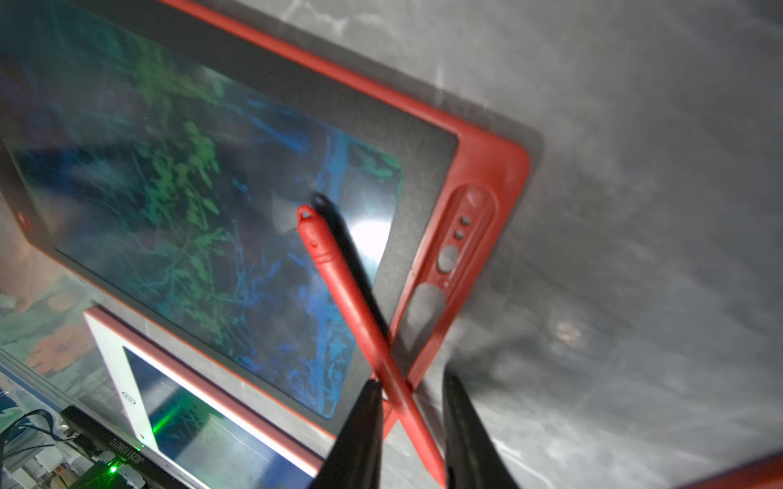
State the distance between the gripper fingertips and the stylus at (316, 236). Use centimetres. Tell me briefly. Answer: 6.0 cm away.
What is the forward (approach-axis) distance from the jaw tips to the red tablet at (178, 128) (centimetres)? Tell me briefly. Answer: Something like 2.5 cm.
How far is the red tablet at (178, 128) displaced sideways from the gripper fingers (centimetres)? Tell me briefly. Answer: 6.7 cm left, approximately.
In the gripper frame, how far must I translate up or down so I'm aligned with the red tablet at (178, 128) (centimetres)? Tell me briefly. Answer: Nudge it 8.0 cm up.
